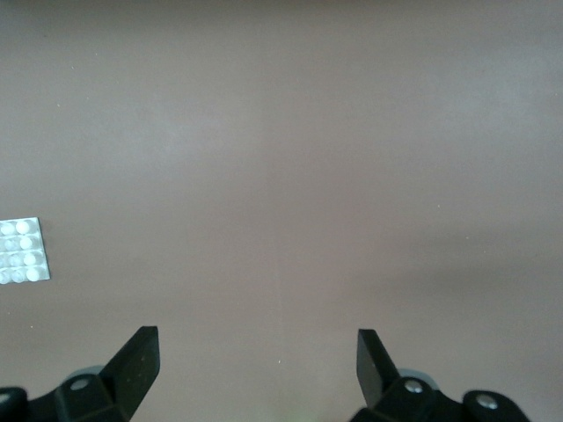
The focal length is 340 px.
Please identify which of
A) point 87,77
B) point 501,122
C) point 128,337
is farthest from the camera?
point 128,337

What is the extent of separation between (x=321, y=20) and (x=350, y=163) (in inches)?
9.72

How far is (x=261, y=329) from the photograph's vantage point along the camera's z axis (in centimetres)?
66.2

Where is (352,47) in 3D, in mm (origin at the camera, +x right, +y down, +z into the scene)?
(117, -282, 577)

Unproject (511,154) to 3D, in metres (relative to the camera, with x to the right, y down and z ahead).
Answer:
(0.391, -0.100, 0.579)

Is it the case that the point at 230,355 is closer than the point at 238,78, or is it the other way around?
the point at 238,78

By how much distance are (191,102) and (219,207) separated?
0.196 metres

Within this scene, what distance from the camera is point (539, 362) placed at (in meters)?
0.625

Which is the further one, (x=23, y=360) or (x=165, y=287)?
(x=23, y=360)

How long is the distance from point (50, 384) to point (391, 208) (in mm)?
789

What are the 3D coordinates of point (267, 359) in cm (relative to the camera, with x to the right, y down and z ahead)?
(-3.1, 29.0, 67.0)

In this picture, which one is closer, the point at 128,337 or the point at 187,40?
the point at 187,40

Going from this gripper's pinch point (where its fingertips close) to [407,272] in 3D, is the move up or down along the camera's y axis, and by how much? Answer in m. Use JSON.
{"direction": "down", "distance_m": 0.050}

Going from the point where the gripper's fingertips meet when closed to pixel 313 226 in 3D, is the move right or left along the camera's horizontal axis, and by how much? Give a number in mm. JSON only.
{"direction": "right", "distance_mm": 66}

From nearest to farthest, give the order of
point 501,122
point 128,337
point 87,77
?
point 501,122, point 87,77, point 128,337

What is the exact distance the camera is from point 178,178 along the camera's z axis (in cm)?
63.3

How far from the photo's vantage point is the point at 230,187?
0.627 m

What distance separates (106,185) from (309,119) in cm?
40.2

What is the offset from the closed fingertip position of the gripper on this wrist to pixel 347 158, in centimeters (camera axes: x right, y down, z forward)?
(12.5, -15.5, 44.0)

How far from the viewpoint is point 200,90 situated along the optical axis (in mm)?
608

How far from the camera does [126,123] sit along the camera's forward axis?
2.057ft

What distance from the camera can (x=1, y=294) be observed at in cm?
69.6

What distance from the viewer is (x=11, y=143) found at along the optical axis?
2.135 feet

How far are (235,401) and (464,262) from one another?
0.524 metres

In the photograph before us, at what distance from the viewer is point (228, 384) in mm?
685

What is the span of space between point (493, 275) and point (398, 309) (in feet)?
0.595

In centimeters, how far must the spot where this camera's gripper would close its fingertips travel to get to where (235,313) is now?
52.3
